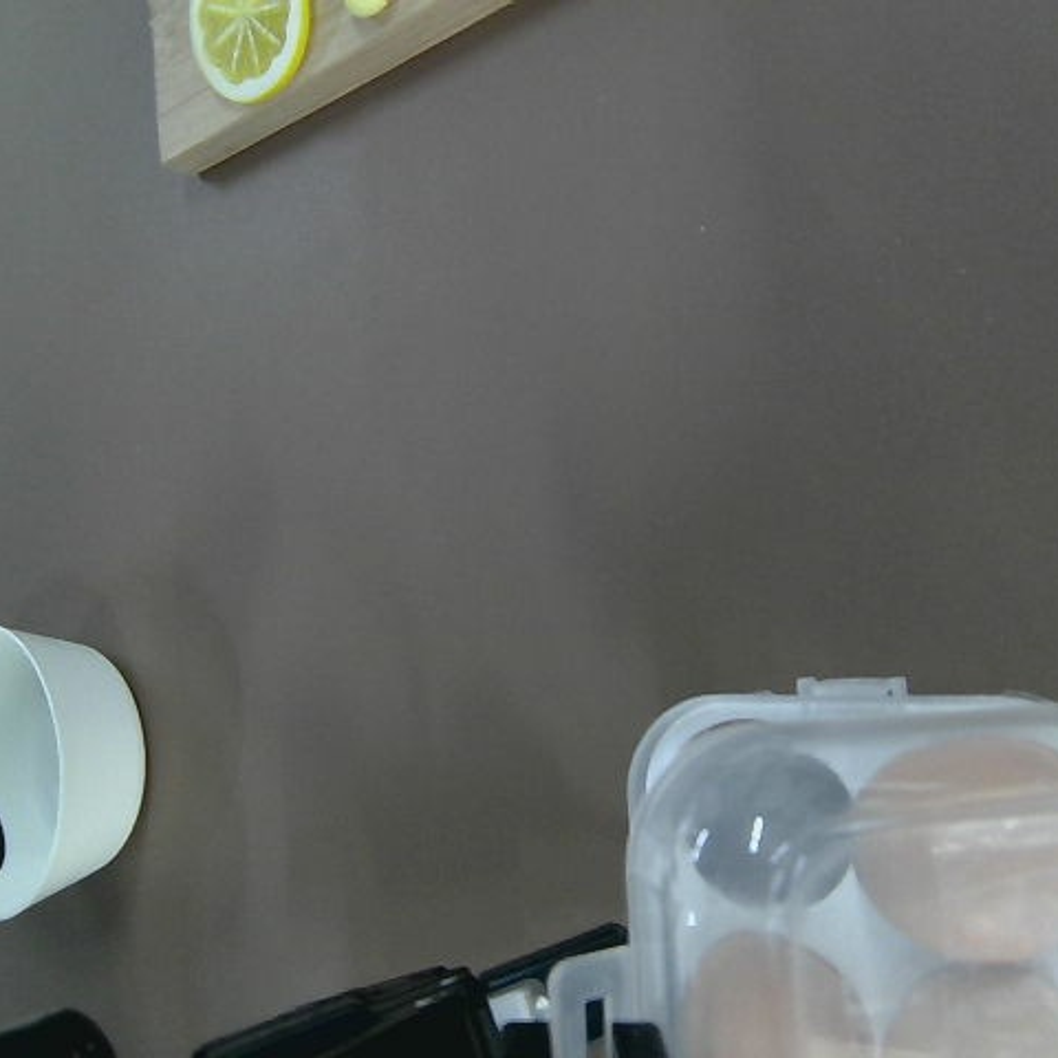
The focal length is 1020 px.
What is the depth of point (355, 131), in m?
0.368
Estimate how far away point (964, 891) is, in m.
0.186
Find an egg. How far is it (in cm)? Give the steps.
Pixel: (977, 854)
Opposite edges: (978, 737), (978, 962)
Size in the image = 962 − 737 = 225 px
Physical size ≈ 4.1 cm
Distance from the camera = focal length × physical size ÷ size in the image = 1020 × 4.1 ÷ 225 = 18.6 cm
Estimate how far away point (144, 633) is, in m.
0.435
